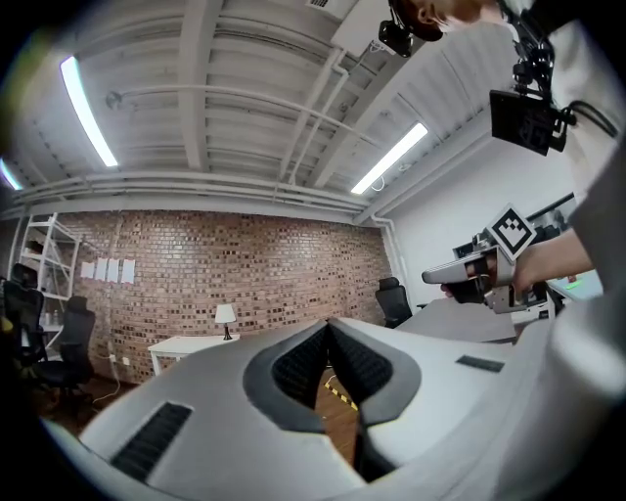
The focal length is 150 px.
[request] What is the true 3D distance from the spot at pixel <445, 169> to the spot at pixel <246, 170>?
[reply] 2.77 meters
[request] Between the spot at pixel <360, 197> and the spot at pixel <270, 206>, what's closest to the camera?
[reply] the spot at pixel <270, 206>
[request] what is distance of the spot at pixel <383, 215> to the camera
[reply] 3.04 meters
[request] Say the depth of the spot at pixel <445, 169>.
[reply] 1.49 meters
[request] Estimate the distance between the camera and the spot at pixel <293, 237>.
[reply] 2.19 meters
[request] how much behind the spot at pixel <258, 144> is the spot at pixel <246, 170>
[reply] 0.34 meters
